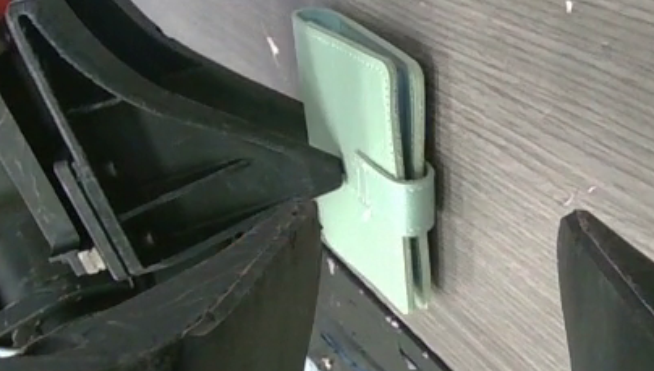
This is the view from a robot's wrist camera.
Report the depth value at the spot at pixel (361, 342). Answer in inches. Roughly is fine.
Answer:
15 in
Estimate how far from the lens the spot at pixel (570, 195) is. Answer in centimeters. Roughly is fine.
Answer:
19 cm
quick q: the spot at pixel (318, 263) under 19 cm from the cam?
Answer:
yep
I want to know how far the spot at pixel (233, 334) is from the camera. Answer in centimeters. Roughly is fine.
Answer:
9 cm
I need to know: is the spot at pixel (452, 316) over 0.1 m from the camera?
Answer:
yep
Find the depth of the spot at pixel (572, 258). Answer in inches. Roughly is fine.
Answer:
5 in
